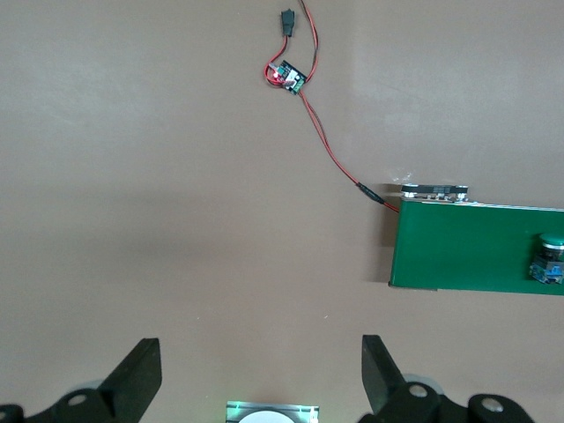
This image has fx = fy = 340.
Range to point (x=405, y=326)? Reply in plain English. From where the picture was taken, point (x=405, y=326) is about 67.8 centimetres away.
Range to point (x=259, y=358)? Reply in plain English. The range from the camera to point (x=259, y=358) is 69.7 centimetres.
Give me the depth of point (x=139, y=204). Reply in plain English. Point (x=139, y=204) lies at roughly 62.7 centimetres from the camera.
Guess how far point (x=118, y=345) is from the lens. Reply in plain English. The camera depth at point (x=118, y=345) is 69.3 centimetres.
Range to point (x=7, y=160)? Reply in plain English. The estimated depth of point (x=7, y=160) from the camera is 60.9 centimetres.
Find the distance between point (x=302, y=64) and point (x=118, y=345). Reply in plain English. The real-world distance between point (x=302, y=64) and point (x=118, y=345) is approximately 65.0 centimetres.
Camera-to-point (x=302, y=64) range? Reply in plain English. Along the camera's viewing axis, point (x=302, y=64) is 57.2 centimetres out.
